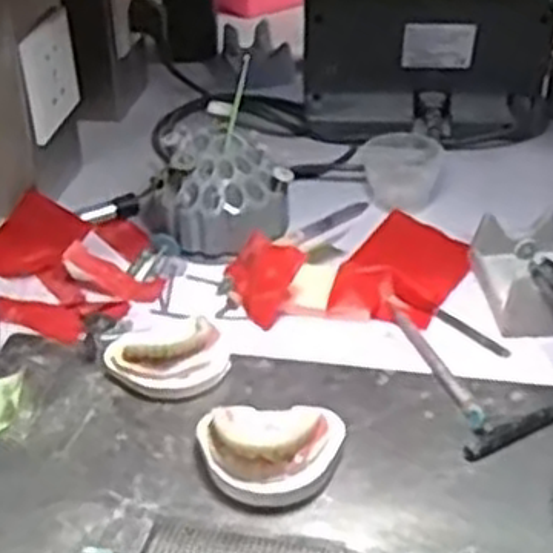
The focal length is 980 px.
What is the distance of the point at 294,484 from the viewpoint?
521mm

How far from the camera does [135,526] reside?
513 millimetres

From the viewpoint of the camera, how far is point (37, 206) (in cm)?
75.2

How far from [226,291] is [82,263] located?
0.350 feet

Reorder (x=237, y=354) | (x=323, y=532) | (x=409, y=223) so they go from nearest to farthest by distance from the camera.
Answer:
(x=323, y=532) < (x=237, y=354) < (x=409, y=223)

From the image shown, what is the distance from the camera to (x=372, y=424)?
575 mm

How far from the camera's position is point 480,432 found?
567 mm

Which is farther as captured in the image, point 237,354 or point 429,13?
point 429,13

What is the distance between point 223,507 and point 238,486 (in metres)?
0.017

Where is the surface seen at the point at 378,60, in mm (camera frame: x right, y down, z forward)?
(91, -191, 861)

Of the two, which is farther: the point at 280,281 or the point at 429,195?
the point at 429,195

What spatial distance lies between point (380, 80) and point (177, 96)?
0.226 m

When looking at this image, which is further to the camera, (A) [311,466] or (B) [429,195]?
(B) [429,195]

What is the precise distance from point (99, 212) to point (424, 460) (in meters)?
0.342

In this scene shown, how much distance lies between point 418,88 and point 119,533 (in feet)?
1.691

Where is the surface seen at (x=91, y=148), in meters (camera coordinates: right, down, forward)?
(-0.176, -0.122, 0.918)

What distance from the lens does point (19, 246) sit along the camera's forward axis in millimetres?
748

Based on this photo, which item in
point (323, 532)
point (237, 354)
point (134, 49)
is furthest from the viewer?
point (134, 49)

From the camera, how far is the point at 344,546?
1.643 ft

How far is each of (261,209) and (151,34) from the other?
33.1 cm

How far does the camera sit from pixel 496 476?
54.1 cm

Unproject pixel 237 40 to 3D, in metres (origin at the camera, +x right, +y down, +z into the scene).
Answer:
(-0.042, -0.258, 1.054)

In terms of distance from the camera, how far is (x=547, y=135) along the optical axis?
35.54 inches
